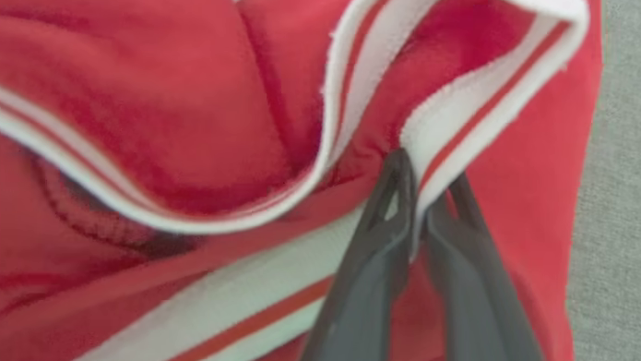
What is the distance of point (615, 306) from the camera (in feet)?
0.515

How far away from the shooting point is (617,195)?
166 mm

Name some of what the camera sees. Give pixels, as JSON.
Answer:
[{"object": "garment", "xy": [100, 74]}]

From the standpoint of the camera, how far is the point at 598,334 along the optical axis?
156 millimetres

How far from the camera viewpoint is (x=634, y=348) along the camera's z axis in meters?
0.154

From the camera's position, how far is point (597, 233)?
0.534ft

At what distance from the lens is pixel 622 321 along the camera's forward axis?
15.6 centimetres
